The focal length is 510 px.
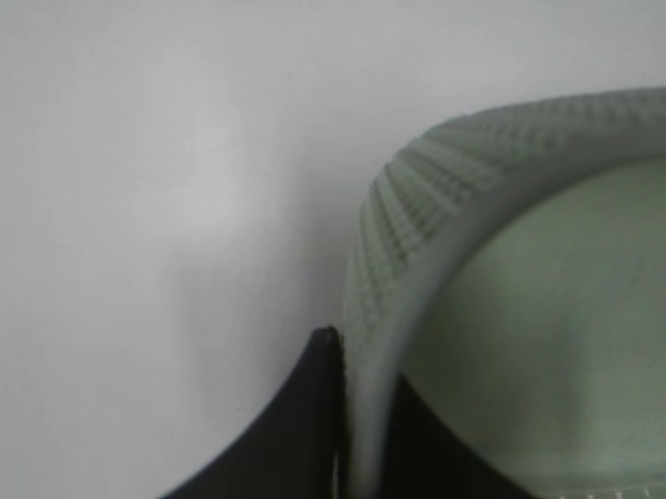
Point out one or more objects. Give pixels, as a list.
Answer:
- basket wall (386, 270)

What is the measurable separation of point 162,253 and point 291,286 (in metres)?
0.05

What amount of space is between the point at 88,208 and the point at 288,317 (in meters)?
0.09

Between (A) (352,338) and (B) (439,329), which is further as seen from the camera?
(B) (439,329)

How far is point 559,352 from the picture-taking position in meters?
0.17

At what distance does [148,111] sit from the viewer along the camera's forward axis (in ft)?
0.62

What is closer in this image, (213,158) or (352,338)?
(352,338)

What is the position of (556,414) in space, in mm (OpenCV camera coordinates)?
(73, 59, 169)

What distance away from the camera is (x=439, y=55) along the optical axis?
0.20m

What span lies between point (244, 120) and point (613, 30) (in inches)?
5.91

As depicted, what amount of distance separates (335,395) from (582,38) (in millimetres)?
180

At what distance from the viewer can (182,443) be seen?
0.21 metres

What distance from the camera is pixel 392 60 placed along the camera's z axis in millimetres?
197

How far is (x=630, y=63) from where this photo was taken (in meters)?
0.21

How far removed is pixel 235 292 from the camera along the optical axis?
8.03 inches

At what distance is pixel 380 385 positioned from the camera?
0.299 ft

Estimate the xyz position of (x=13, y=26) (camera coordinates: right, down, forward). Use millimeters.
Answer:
(-112, -72, 181)
